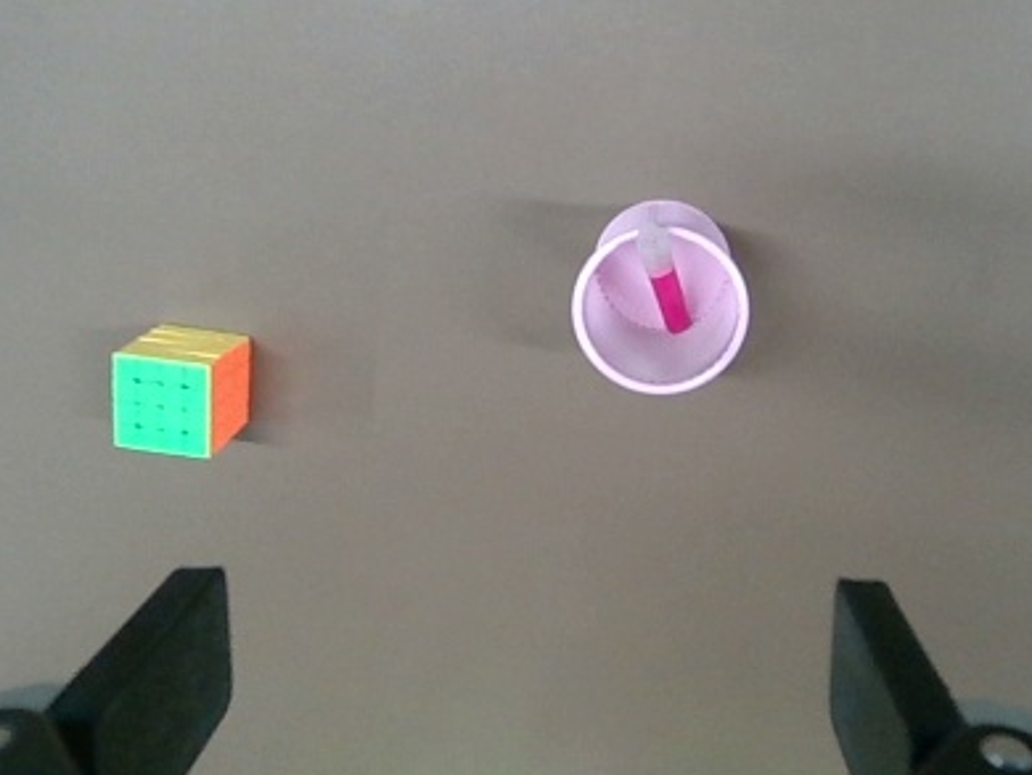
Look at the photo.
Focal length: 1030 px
width of the colour cube at x=178, y=376 in scene: 77 mm
d(the pink marker at x=654, y=242, the colour cube at x=178, y=376): 298 mm
estimated depth of the pink marker at x=654, y=242: 514 mm
